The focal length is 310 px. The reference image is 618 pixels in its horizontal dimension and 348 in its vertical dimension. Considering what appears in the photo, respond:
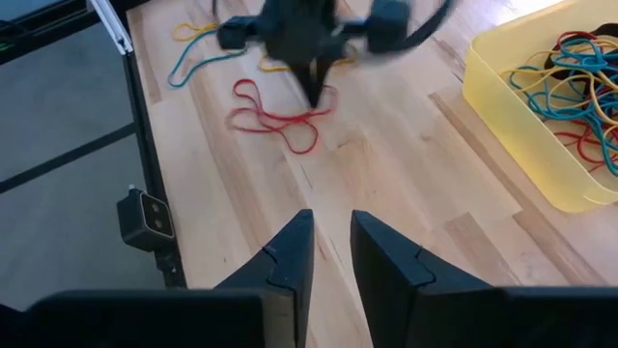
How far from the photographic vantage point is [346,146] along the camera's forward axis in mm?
349

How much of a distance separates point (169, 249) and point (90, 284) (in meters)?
1.167

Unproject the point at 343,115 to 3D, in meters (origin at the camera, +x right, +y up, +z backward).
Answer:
(0.042, 0.067, -0.368)

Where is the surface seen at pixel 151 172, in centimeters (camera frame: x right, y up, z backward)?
(-18.7, 0.0, -37.5)

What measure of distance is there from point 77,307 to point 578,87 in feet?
1.450

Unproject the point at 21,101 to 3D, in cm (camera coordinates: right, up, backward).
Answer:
(-161.3, 40.0, -176.0)

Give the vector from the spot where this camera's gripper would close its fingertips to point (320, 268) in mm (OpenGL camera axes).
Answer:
(1, -71, -187)

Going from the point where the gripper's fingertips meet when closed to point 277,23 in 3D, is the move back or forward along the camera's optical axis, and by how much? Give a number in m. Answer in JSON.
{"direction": "forward", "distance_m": 0.138}

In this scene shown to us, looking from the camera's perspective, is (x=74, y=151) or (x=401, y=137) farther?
(x=74, y=151)

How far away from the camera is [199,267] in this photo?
1.031 feet

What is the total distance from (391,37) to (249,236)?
230mm

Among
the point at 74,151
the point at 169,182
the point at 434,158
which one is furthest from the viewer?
the point at 74,151

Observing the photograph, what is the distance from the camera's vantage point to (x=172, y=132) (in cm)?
39.7

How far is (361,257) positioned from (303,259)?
0.090ft

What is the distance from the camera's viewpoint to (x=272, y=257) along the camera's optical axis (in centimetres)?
7.1

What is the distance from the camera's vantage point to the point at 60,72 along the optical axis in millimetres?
1821

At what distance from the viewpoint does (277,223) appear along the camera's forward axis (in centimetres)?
32.2

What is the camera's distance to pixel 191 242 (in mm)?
328

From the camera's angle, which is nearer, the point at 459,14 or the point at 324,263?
the point at 324,263

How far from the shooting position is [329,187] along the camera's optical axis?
1.084ft

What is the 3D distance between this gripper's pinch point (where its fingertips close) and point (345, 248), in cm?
20.0

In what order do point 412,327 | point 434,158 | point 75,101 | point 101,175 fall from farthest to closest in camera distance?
point 75,101 → point 101,175 → point 434,158 → point 412,327

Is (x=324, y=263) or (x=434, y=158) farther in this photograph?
(x=434, y=158)

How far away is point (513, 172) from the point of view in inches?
12.03

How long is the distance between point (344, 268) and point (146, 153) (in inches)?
10.93

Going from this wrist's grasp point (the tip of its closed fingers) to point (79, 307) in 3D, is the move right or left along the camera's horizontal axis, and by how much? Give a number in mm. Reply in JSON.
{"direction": "left", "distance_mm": 35}

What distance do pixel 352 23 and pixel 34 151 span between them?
1.918 m
